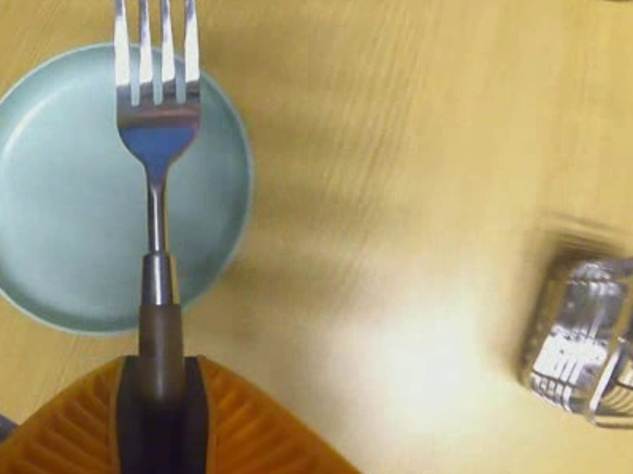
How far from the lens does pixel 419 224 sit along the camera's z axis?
12.68 inches

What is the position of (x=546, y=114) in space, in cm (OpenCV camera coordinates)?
(16.2, -8.5, 32.4)

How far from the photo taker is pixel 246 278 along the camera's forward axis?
32.2cm

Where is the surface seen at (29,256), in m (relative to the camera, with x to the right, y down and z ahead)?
(-0.193, 0.020, 0.316)

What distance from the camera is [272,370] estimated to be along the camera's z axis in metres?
0.317

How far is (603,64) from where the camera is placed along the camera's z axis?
0.325m

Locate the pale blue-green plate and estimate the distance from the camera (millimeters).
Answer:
[62,203], 320 millimeters

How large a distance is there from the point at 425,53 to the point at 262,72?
11.5cm

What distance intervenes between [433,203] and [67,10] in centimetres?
32.5

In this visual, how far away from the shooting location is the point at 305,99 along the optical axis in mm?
330

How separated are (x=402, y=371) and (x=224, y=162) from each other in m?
0.187

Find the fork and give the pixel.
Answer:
[156,94]

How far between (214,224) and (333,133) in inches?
3.95

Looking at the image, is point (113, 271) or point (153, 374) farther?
point (113, 271)

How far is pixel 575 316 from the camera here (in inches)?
10.88

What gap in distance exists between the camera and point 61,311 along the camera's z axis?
307 millimetres

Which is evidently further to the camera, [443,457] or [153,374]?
[443,457]

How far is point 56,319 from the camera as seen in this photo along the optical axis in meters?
0.297

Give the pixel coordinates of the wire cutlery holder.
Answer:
(624, 340)

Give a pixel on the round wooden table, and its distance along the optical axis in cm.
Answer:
(411, 94), 32.9 cm

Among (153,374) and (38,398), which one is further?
(38,398)
